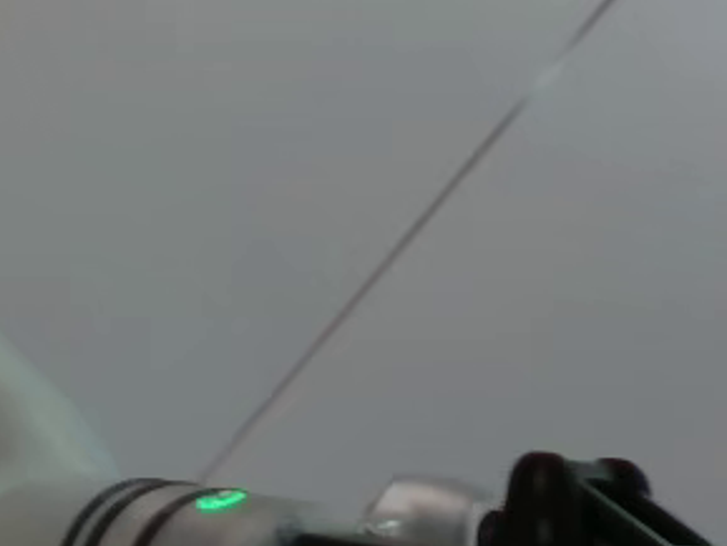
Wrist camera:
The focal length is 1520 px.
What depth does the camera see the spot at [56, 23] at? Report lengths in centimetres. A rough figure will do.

About 81 cm.

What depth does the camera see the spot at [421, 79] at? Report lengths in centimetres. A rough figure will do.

About 89 cm.

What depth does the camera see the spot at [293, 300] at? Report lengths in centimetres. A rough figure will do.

About 86 cm.

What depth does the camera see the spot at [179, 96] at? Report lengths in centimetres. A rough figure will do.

About 83 cm.

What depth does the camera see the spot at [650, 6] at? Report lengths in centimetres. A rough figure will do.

About 94 cm.

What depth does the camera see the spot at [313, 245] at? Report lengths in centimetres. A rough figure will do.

About 86 cm.

